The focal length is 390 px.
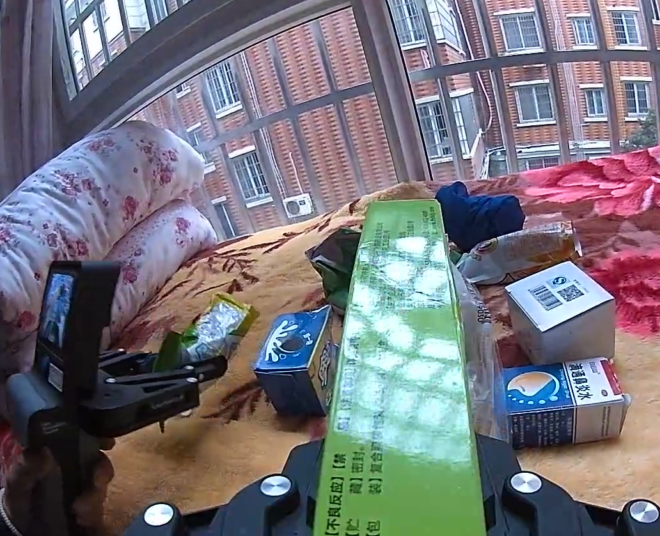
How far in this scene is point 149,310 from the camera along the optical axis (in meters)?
0.620

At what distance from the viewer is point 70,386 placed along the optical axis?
0.178m

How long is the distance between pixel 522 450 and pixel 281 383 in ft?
0.589

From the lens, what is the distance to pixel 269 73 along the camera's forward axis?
80.7cm

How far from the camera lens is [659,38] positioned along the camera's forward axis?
0.456 meters

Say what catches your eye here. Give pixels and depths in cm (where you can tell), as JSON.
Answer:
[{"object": "window", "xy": [374, 64]}, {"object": "long green box", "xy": [403, 377], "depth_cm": 9.2}]

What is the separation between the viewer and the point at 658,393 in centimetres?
18.6

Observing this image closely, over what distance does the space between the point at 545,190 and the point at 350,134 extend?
1.402 ft

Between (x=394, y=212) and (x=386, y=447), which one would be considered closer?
(x=386, y=447)

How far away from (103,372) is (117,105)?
2.603 feet

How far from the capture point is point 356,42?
0.711 m

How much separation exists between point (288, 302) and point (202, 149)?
0.668m

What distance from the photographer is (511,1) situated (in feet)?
1.837

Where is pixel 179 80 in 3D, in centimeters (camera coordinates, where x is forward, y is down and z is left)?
(74.7, -41.2, 34.2)

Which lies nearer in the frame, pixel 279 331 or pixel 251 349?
pixel 279 331

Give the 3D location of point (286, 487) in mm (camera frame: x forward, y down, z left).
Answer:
(77, 48, 11)

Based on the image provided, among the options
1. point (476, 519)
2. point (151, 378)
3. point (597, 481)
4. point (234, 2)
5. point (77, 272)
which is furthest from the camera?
point (234, 2)

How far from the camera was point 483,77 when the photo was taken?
0.655 metres
